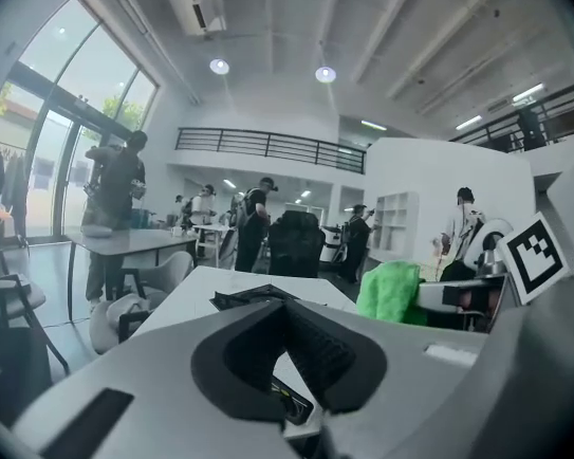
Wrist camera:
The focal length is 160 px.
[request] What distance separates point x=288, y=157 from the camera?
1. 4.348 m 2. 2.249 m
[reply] 1.
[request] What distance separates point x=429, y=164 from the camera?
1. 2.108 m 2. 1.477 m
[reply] 1.
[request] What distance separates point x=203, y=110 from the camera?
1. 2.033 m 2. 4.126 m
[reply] 2.
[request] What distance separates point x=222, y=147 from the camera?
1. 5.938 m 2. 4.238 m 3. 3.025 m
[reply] 2.
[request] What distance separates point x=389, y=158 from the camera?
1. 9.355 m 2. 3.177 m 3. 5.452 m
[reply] 2.
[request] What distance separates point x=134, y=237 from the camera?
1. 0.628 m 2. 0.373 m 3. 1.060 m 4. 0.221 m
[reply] 3.
